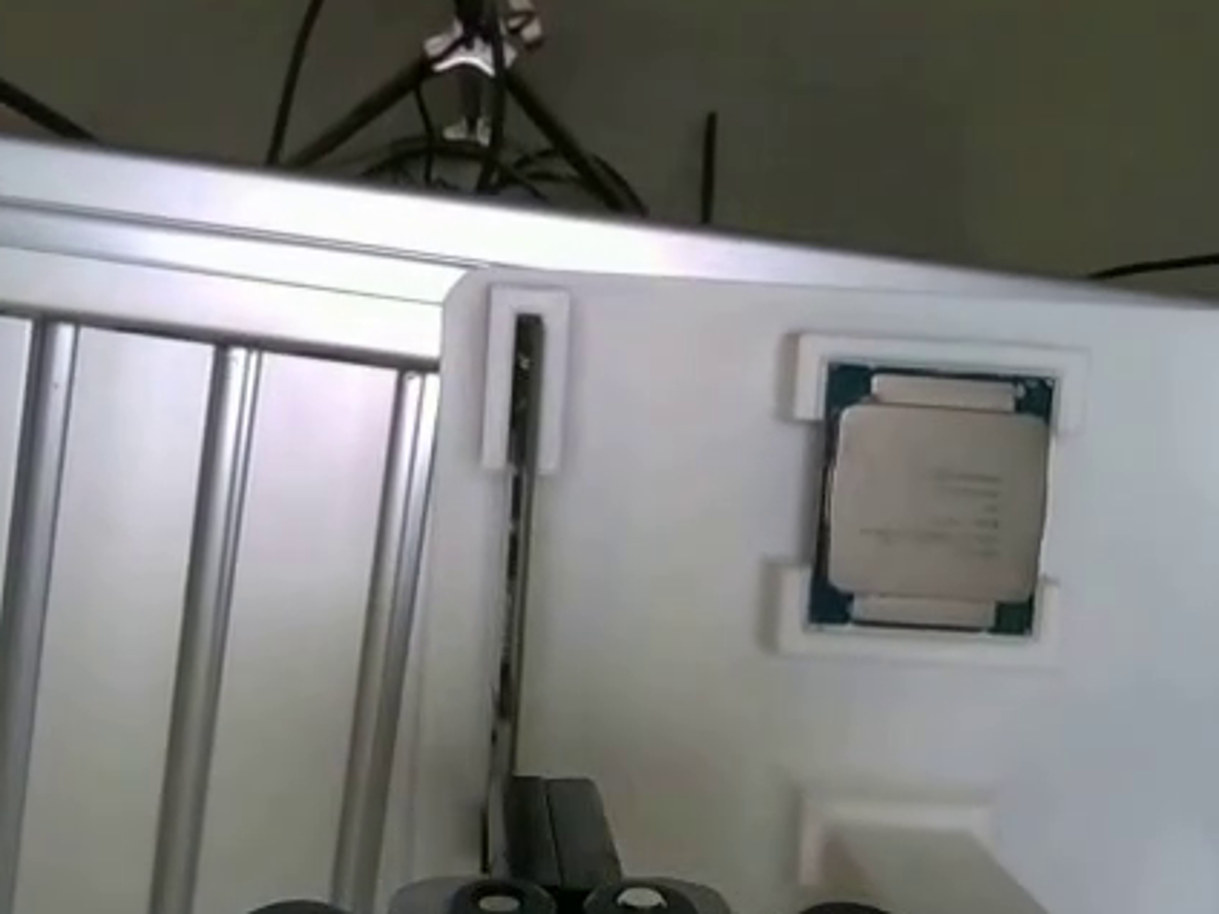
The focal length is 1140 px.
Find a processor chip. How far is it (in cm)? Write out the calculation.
Location: (935, 458)
Edge pixels: (924, 628), (941, 376)
Size in pixels = √((941 − 924)² + (628 − 376)²) = 253 px
True size ≈ 5.0 cm
Depth = focal length × true size / size in pixels = 1140 × 5.0 / 253 = 22.5 cm
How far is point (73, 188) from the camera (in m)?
0.241
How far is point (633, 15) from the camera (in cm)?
108.9
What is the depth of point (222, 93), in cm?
108.6
